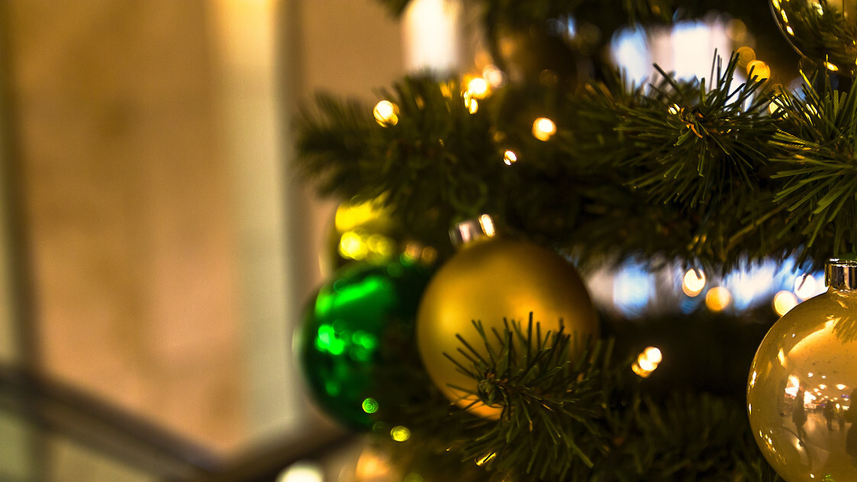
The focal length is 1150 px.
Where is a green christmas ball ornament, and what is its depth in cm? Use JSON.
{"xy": [354, 334], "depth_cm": 59.6}
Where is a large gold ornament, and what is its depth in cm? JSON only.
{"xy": [494, 300], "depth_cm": 46.0}
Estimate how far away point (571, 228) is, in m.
0.512
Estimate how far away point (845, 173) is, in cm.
35.5
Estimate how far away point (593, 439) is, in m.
0.460
